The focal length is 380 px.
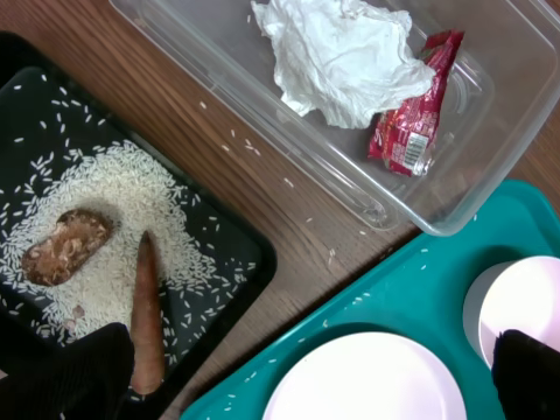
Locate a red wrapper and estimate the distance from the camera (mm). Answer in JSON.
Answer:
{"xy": [414, 111], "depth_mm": 321}

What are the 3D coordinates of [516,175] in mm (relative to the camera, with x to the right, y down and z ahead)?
(238, -35, 360)

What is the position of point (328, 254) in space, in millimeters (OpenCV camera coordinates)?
(44, 41, 340)

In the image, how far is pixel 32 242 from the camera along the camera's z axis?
0.315 meters

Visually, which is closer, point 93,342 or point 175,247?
point 93,342

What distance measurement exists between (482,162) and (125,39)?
0.995 ft

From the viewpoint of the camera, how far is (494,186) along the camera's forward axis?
24.5 cm

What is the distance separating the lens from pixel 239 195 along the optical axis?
1.096ft

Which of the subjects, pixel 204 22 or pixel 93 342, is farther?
pixel 204 22

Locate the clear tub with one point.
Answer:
[524,70]

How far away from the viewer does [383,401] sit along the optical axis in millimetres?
334

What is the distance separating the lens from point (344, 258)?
1.121 ft

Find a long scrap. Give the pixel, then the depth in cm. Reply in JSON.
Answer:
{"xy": [147, 309], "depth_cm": 30.5}

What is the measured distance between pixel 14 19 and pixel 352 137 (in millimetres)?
290

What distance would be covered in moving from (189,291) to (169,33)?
8.50 inches

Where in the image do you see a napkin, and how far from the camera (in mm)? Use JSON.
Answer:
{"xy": [337, 53], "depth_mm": 298}

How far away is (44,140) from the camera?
1.042ft

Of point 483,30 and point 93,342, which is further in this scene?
point 483,30

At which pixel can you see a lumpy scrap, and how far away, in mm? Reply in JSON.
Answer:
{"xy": [67, 244], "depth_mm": 295}

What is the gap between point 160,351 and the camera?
30.4 centimetres

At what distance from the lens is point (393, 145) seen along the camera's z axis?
325 millimetres

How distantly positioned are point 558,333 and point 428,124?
0.758 ft
